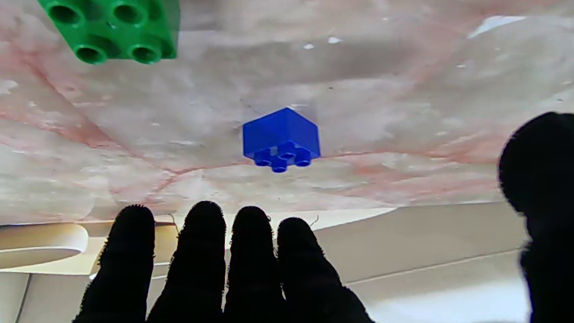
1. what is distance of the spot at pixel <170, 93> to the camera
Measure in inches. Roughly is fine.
Roughly 6 in
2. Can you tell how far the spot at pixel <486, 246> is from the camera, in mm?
Roughly 383 mm
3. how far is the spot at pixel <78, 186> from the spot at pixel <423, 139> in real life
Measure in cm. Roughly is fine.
Roughly 28 cm
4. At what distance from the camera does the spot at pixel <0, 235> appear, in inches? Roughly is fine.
Roughly 16 in
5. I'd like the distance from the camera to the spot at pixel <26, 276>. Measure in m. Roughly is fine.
Roughly 0.39 m
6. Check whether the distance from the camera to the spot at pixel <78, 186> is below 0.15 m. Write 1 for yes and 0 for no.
0
